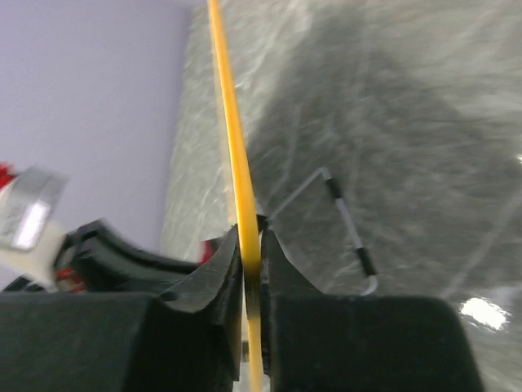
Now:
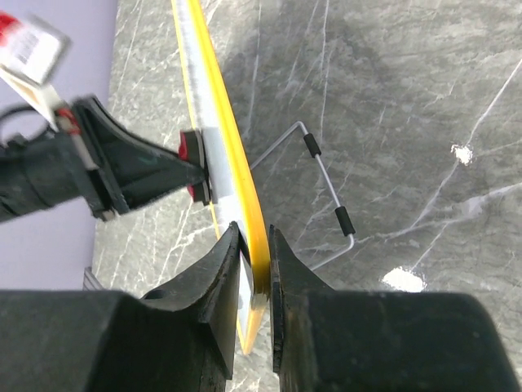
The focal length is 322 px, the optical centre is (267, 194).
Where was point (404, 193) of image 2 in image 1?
[429, 267]
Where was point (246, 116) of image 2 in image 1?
[286, 160]
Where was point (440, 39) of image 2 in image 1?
[475, 109]
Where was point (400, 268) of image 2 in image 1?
hidden
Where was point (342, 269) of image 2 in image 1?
hidden
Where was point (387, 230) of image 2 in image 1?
hidden
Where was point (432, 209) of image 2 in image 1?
[459, 290]
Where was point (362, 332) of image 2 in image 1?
on the gripper
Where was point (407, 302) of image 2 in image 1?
on the gripper
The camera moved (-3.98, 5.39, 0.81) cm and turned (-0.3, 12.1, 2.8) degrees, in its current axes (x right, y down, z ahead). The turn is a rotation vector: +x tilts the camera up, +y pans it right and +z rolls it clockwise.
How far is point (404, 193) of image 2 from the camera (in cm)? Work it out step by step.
Same point in image 1: (429, 267)
Lens distortion: small
Corrected for the turn = (429, 267) rotated by (0.3, -12.1, -2.8) degrees = (354, 254)
Shift in y = 254 - 193 = 61 px
Pixels from centre = 254 - 194 = 60 px
Depth = (focal length * move down - pixels from centre * move ahead) / shift = (322 * 5.39 - 60 * 0.81) / 61 = (1735.58 - 48.6) / 61 = 1686.98 / 61 = 27.7 cm
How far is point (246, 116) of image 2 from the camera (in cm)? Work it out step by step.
Same point in image 1: (286, 160)
Lens distortion: small
Corrected for the turn = (286, 160) rotated by (0.3, -12.1, -2.8) degrees = (216, 159)
Shift in y = 159 - 116 = 43 px
Pixels from centre = 159 - 194 = -35 px
Depth = (focal length * move down - pixels from centre * move ahead) / shift = (322 * 5.39 - (-35) * 0.81) / 43 = (1735.58 - (-28.35)) / 43 = 1763.93 / 43 = 41.0 cm
